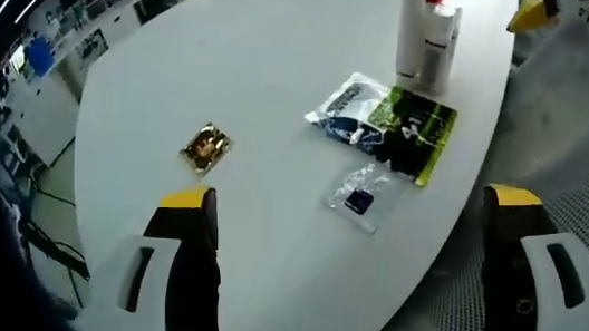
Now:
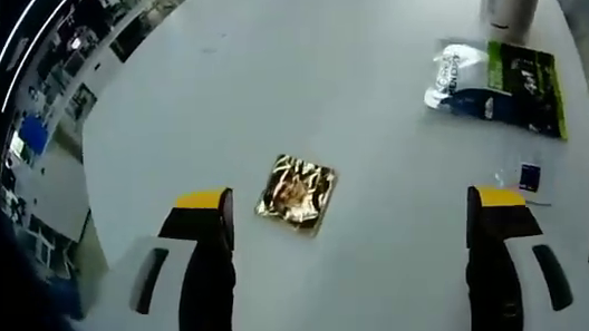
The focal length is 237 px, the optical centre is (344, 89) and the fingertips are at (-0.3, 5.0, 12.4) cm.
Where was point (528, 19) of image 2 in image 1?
[434, 73]
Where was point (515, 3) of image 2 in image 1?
[420, 56]
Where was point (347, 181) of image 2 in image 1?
[236, 151]
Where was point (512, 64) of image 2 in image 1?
[403, 109]
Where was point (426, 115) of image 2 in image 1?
[308, 129]
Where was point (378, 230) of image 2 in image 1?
[237, 188]
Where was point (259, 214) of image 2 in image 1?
[180, 155]
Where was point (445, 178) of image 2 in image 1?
[290, 178]
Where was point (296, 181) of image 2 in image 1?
[210, 142]
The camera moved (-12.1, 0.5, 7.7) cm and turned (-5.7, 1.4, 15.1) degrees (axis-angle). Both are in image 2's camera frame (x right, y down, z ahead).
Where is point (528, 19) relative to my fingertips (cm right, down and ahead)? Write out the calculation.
Match in image 1: (434, 73)
Lens distortion: too large to triangulate
Estimated depth: about 20.5 cm
Right of the camera: about 21.5 cm
Down from the camera: about -8.2 cm
Offset = (right, down, depth) - fingertips = (21.5, -8.2, 20.5) - (-0.3, 5.0, 12.4) = (21.8, -13.2, 8.1) cm
Is that point where the fingertips would close? no
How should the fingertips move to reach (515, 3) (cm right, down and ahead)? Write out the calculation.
Match in image 1: (420, 56)
Lens distortion: too large to triangulate
Estimated depth: about 19.6 cm
Right of the camera: about 18.8 cm
Down from the camera: about -9.4 cm
Offset = (right, down, depth) - fingertips = (18.8, -9.4, 19.6) - (-0.3, 5.0, 12.4) = (19.1, -14.4, 7.2) cm
Is that point where the fingertips would close? no
